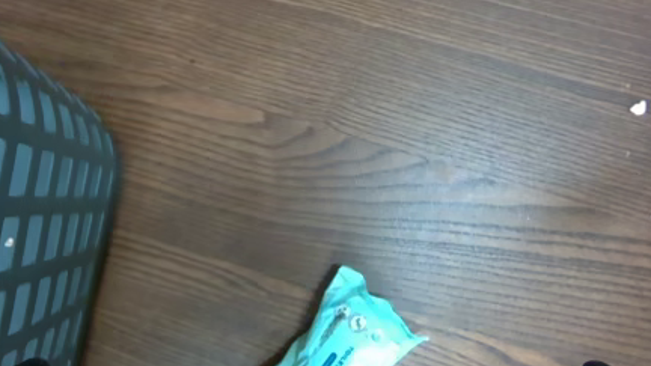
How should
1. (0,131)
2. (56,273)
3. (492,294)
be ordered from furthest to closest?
(492,294), (56,273), (0,131)

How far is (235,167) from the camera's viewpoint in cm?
39.0

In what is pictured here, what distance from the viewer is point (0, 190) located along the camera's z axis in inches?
8.91

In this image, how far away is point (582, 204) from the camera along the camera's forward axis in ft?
1.264

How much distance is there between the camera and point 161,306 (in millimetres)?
384

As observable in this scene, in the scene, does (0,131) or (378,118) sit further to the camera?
(378,118)

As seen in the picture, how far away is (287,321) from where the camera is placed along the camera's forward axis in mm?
382

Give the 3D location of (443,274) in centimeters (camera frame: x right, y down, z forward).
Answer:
(9.2, 7.2, 38.3)

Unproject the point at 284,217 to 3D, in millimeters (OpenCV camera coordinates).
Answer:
(-33, 28, 387)

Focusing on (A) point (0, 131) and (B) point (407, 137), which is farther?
(B) point (407, 137)

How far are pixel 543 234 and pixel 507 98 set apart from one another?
109 millimetres

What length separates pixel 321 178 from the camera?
38.9 centimetres

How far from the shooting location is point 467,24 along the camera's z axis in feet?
1.297

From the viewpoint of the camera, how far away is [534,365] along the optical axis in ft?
1.241

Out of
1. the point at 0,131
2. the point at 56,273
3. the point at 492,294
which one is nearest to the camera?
the point at 0,131

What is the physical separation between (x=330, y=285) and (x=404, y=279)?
58 millimetres

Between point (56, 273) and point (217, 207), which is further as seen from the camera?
point (217, 207)

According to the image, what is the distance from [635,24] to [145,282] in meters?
0.435

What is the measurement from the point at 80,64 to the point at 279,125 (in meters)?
0.171

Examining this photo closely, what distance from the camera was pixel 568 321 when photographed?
0.380m

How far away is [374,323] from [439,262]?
0.242 feet

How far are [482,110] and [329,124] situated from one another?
120 millimetres

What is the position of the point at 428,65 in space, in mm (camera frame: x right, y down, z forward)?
(81, -92, 394)
